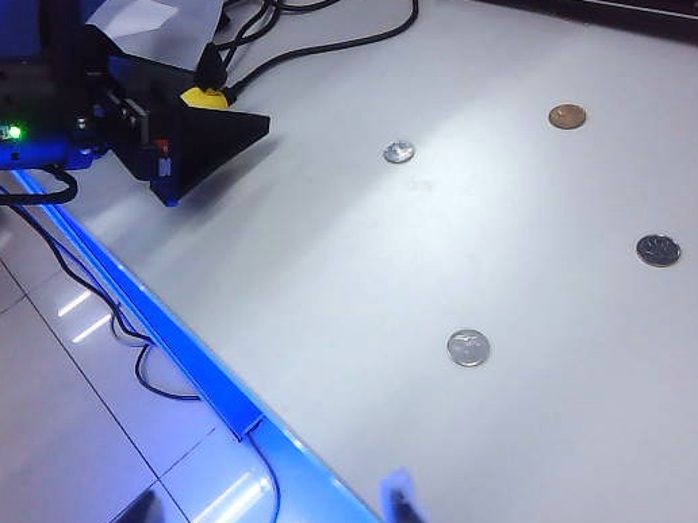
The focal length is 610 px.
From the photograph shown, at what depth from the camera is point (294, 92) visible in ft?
1.398

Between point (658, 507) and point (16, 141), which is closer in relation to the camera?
point (658, 507)

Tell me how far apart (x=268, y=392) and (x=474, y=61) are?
10.16 inches

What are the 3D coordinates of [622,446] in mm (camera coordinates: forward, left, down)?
(247, -108, 73)

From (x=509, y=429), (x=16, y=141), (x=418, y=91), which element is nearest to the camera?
(x=509, y=429)

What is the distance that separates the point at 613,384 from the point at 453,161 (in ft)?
0.504

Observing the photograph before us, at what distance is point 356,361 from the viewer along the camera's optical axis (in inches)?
11.42

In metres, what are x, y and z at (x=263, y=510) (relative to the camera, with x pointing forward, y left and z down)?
(1.074, 0.150, 0.434)

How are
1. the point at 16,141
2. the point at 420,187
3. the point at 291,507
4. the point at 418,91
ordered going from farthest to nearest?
1. the point at 291,507
2. the point at 418,91
3. the point at 420,187
4. the point at 16,141

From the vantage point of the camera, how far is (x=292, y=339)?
0.304 m

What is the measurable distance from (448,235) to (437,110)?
102 mm

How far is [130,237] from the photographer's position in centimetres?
36.8

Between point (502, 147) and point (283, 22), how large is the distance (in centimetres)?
22.6

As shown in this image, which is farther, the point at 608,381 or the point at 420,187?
the point at 420,187

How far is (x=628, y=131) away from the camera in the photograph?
0.347 m

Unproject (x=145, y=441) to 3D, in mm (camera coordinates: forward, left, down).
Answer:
(1190, 396, 350)

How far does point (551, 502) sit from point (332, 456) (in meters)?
0.089

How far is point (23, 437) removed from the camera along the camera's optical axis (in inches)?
48.94

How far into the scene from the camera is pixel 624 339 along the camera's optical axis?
0.897ft

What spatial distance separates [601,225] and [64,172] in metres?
0.289

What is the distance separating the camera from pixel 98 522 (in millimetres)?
1107

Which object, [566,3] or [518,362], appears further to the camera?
[566,3]

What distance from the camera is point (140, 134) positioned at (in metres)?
0.296
